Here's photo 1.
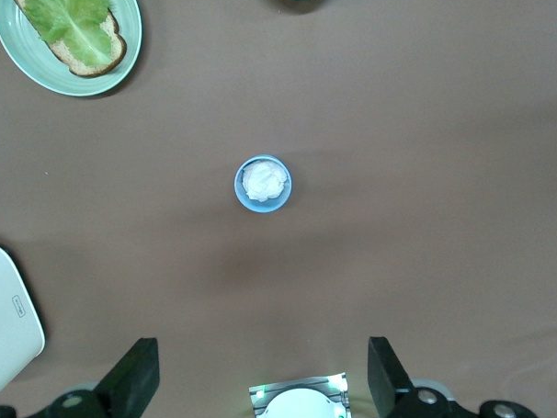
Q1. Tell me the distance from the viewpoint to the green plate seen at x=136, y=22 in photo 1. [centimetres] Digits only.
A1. 51.7

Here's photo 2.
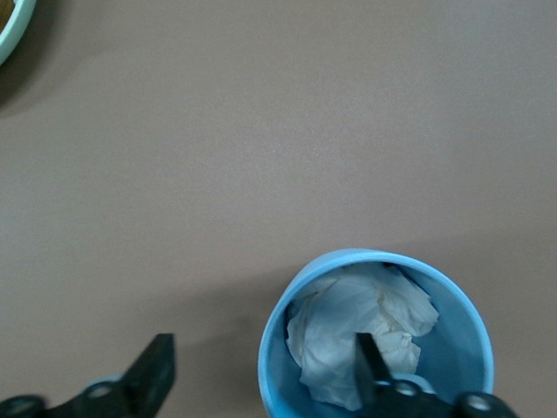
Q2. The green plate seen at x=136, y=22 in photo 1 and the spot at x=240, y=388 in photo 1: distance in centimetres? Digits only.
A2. 66.5

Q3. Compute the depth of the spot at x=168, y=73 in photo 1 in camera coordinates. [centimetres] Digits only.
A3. 54.7

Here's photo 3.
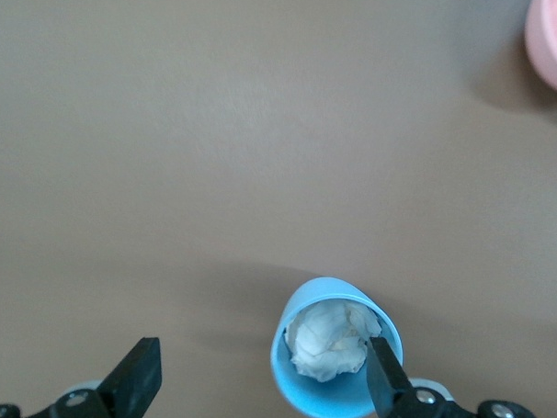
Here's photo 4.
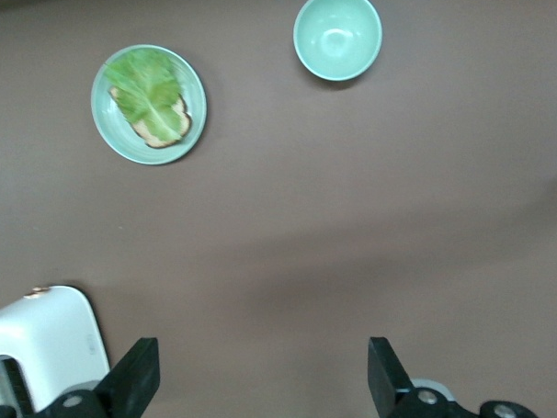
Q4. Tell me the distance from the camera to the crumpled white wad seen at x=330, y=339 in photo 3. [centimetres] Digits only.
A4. 25.9

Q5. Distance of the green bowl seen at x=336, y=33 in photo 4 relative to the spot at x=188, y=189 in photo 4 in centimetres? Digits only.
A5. 37.0

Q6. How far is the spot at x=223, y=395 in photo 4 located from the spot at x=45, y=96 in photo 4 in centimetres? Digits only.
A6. 66.3

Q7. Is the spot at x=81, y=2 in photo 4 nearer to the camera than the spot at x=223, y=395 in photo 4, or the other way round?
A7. spot at x=81, y=2 in photo 4

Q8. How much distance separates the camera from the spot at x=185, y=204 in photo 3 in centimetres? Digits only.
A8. 31.6

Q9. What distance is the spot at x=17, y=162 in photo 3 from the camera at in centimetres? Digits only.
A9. 32.1

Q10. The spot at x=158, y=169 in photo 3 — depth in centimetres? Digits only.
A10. 31.6

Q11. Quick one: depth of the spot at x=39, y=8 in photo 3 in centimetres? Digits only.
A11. 31.6

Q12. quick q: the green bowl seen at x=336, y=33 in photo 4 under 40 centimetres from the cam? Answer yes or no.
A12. No

